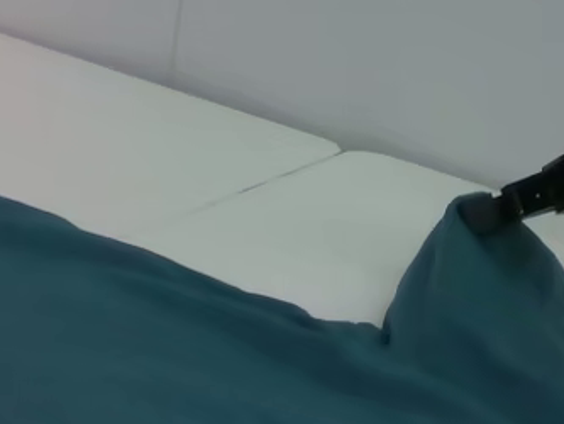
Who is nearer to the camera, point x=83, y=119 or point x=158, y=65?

point x=83, y=119

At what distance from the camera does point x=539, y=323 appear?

about 523 mm

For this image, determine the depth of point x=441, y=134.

about 853 mm

